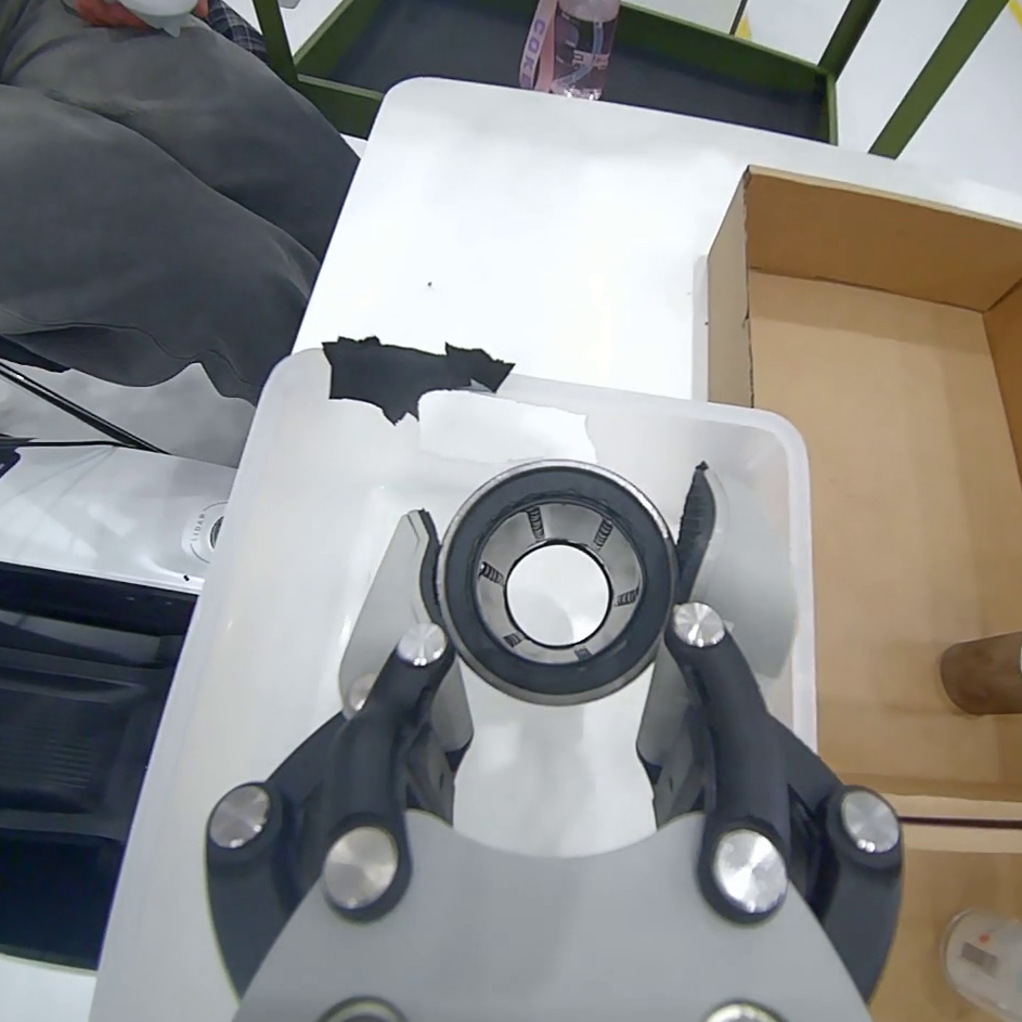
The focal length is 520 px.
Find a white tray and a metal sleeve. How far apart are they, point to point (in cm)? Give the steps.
White tray: pixel (261, 482), depth ≈ 16.9 cm
Metal sleeve: pixel (1019, 670), depth ≈ 22.1 cm
Difference in the image plane ≈ 31.3 cm
Depth difference = 22.1 − 16.9 = 5.2 cm
Straight-line distance = √(difference in the image plane² + depth difference²) = √(31.3² + 5.2²) = 31.7 cm
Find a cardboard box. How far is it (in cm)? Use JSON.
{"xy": [877, 415], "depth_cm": 31.7}
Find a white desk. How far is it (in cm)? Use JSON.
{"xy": [511, 232], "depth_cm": 33.9}
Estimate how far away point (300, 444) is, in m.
0.197
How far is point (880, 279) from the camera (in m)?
0.340
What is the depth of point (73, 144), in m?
0.331
